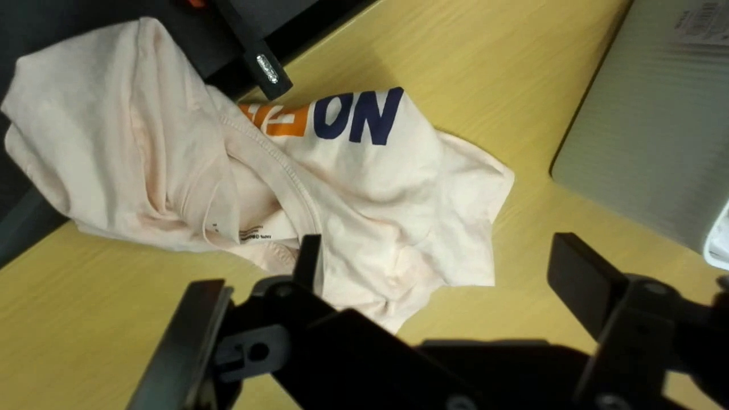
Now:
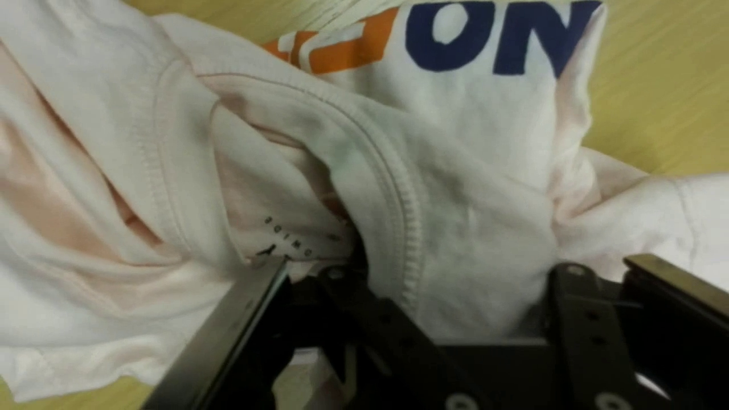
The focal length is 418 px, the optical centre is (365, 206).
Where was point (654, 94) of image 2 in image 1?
[506, 147]
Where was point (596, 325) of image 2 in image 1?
on the gripper
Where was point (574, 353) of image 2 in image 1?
on the gripper
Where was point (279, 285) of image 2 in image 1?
on the gripper
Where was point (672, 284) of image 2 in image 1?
on the gripper
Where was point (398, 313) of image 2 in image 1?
on the gripper
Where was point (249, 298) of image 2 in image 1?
on the gripper
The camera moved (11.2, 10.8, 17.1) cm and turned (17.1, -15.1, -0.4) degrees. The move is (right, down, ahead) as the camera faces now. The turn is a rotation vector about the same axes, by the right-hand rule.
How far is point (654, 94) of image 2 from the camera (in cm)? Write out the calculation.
Same point in image 1: (506, 147)
Lens distortion: small
With the camera's turn undone = (506, 147) rotated by (-17.1, 15.1, 0.4) degrees = (646, 276)
Shift in y = 276 - 94 = 182 px
Pixels from centre = 276 - 206 = 70 px
Depth = (focal length × move down - pixels from centre × move ahead) / shift = (418 × 10.8 - 70 × 17.1) / 182 = (4514.4 - 1197) / 182 = 3317.4 / 182 = 18.2 cm
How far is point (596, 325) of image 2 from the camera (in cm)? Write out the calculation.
Same point in image 1: it moves with the camera, so can't triangulate
Estimated depth ≈ 9.3 cm
